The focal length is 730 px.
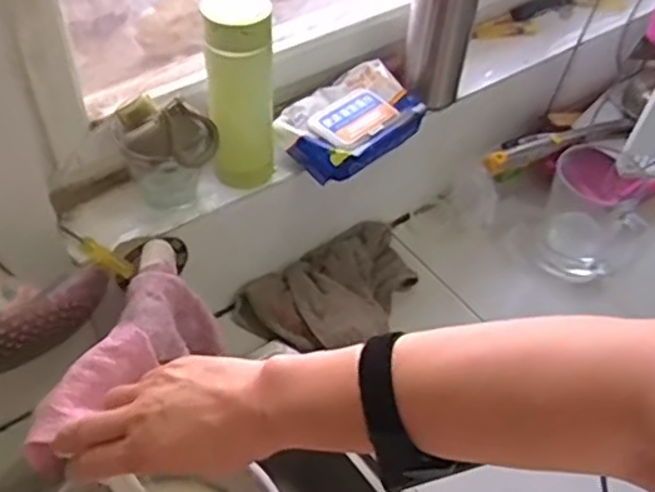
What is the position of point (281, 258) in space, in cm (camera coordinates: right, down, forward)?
(-5.9, 1.8, 93.2)

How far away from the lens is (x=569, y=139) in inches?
38.26

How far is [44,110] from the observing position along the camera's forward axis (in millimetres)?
656

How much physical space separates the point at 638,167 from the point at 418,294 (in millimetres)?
323

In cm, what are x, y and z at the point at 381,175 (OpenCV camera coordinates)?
(7.7, -9.8, 105.4)

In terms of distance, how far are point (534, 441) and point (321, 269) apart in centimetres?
54.1

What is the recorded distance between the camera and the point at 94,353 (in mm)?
571

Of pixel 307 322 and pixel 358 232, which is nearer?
pixel 307 322

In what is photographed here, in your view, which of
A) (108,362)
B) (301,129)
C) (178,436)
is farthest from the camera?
(301,129)

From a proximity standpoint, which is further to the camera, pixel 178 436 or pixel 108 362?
pixel 108 362

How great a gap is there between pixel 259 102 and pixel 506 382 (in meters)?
0.448

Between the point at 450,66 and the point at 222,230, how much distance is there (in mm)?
336

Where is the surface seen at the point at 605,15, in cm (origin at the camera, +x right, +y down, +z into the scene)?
(38.5, -31.6, 103.1)

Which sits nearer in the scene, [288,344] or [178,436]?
[178,436]

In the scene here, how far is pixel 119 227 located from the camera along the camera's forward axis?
0.724 metres

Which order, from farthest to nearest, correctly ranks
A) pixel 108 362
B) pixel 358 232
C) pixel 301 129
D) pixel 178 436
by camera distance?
1. pixel 358 232
2. pixel 301 129
3. pixel 108 362
4. pixel 178 436

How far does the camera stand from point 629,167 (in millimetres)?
928

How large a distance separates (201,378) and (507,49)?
70.9 centimetres

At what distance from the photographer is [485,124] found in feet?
3.531

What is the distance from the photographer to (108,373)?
566mm

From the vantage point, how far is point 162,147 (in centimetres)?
65.3

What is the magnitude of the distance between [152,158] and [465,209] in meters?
0.466

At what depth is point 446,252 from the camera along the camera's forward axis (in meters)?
0.988
